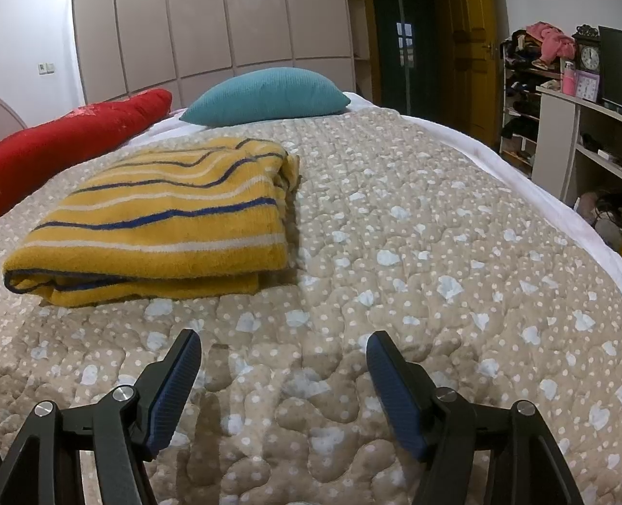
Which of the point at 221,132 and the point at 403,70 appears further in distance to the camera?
the point at 403,70

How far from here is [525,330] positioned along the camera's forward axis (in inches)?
4.95

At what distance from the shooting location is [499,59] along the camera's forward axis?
1.574m

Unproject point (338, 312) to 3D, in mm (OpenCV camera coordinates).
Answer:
(15, 32, 154)

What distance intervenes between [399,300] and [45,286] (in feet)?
0.797

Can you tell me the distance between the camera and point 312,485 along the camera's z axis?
0.083m

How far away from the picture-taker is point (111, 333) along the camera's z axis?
14.3 cm

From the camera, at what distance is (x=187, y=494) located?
0.077 metres

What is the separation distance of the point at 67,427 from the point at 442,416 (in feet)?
0.347

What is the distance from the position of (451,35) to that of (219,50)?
7.084 ft

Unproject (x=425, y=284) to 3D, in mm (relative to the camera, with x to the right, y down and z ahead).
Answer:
(68, 18, 166)

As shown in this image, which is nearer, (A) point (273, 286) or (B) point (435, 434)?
(B) point (435, 434)

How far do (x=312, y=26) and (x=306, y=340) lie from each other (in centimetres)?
222.5

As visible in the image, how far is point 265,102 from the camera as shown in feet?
2.175

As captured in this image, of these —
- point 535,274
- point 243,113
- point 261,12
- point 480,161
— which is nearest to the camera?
point 535,274

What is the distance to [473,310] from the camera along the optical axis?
5.68 inches

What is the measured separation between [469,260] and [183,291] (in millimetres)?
184

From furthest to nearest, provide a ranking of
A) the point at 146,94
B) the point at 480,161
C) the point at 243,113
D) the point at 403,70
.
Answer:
1. the point at 403,70
2. the point at 146,94
3. the point at 243,113
4. the point at 480,161

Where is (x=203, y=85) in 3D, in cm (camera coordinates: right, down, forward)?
(-75.4, -122.2, 180.4)

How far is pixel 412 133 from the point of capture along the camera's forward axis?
1.484ft

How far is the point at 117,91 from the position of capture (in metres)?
1.691

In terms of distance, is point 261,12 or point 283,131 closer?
point 283,131

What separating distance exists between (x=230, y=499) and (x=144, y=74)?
2.448 m
